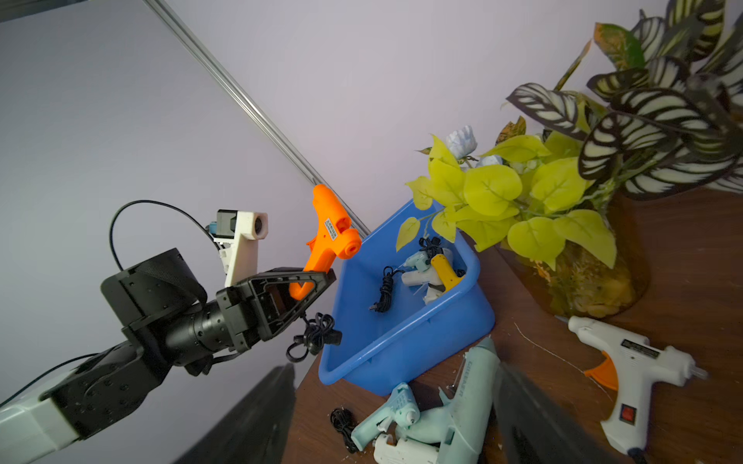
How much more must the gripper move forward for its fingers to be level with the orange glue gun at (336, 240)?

0.193 metres.

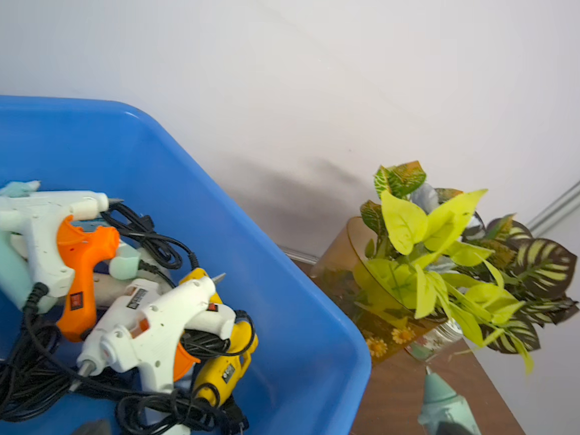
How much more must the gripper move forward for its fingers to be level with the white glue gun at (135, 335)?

0.133 metres.

